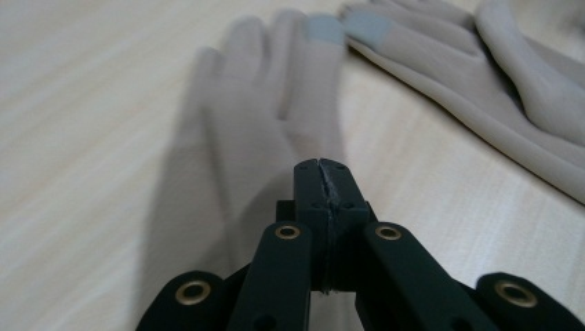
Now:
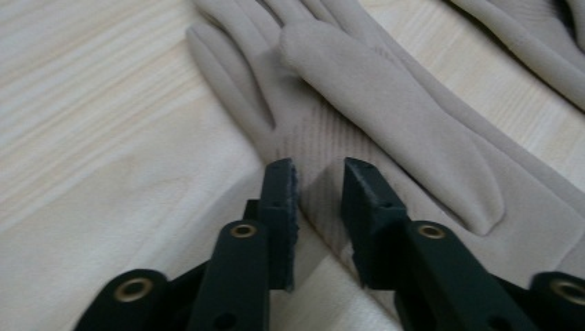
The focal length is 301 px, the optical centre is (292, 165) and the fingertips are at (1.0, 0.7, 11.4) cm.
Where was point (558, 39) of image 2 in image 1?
[508, 113]
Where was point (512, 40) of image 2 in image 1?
[466, 118]
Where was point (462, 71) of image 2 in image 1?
[424, 153]
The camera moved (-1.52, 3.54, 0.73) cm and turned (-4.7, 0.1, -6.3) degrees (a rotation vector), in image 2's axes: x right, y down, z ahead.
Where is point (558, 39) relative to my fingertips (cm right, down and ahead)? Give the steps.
Same point in image 1: (508, 113)
Lens distortion: small
With the camera's turn undone = (508, 113) rotated by (4.7, -0.1, 6.3) degrees = (516, 112)
Disparity in y = 112 - 39 = 73 px
Pixels from centre = 112 - 165 = -53 px
Depth = (focal length · move down - pixels from centre · move ahead) / disparity = (301 · 3.54 - (-53) · 0.73) / 73 = (1065.54 - (-38.69)) / 73 = 1104.23 / 73 = 15.1 cm
Right of the camera ≈ 13.4 cm
Down from the camera ≈ -6.5 cm
From the fingertips = (right, down, depth) - fingertips = (13.4, -6.5, 15.1) - (1.0, 0.7, 11.4) = (12.4, -7.2, 3.7) cm
Is that point where the fingertips would close? no
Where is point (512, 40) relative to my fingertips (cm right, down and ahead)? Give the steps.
Same point in image 1: (466, 118)
Lens distortion: small
With the camera's turn undone = (466, 118) rotated by (4.7, -0.1, 6.3) degrees = (473, 112)
Disparity in y = 112 - 40 = 72 px
Pixels from centre = 112 - 165 = -53 px
Depth = (focal length · move down - pixels from centre · move ahead) / disparity = (301 · 3.54 - (-53) · 0.73) / 72 = (1065.54 - (-38.69)) / 72 = 1104.23 / 72 = 15.3 cm
Right of the camera ≈ 11.3 cm
Down from the camera ≈ -6.5 cm
From the fingertips = (right, down, depth) - fingertips = (11.3, -6.5, 15.3) - (1.0, 0.7, 11.4) = (10.3, -7.2, 3.9) cm
Is that point where the fingertips would close? no
